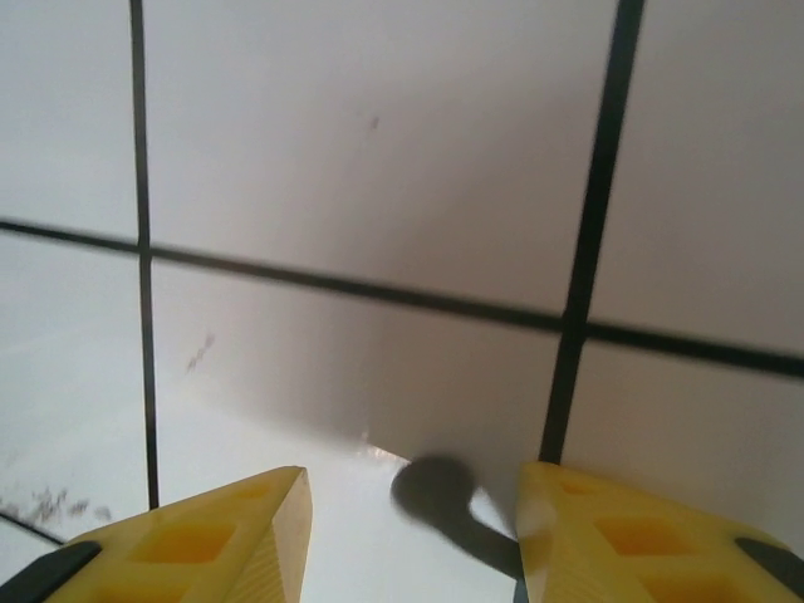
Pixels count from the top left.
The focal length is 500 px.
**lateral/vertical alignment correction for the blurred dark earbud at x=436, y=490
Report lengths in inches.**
Right by 0.2 in / down by 0.3 in.

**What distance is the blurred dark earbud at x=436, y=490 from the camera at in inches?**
About 4.0 in.

